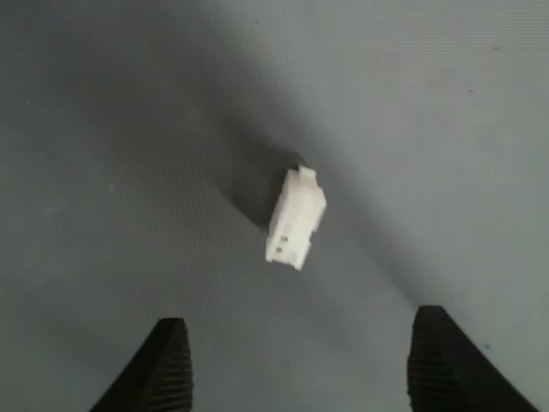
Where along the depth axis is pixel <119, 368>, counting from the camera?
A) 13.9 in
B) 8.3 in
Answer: B
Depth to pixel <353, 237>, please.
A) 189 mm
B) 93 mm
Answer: A
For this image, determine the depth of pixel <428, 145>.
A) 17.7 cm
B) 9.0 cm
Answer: A
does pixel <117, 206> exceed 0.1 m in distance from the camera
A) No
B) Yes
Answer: B
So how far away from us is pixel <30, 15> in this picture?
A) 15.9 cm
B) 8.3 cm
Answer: A
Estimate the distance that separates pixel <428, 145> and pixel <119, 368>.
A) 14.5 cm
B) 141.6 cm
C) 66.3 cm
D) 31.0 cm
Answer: A
